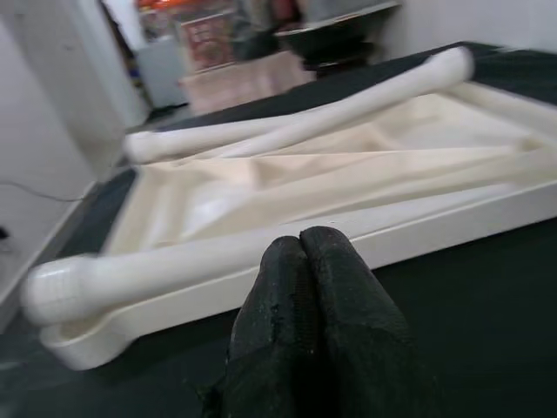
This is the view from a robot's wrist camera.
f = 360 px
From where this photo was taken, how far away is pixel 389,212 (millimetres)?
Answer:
252 millimetres
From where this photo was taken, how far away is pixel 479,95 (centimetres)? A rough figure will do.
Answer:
42 centimetres
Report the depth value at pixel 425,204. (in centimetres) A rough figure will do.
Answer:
25 centimetres
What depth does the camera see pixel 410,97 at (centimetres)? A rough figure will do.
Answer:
46 centimetres
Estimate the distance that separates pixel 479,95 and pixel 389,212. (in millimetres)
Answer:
270 millimetres
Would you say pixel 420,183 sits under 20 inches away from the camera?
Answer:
Yes
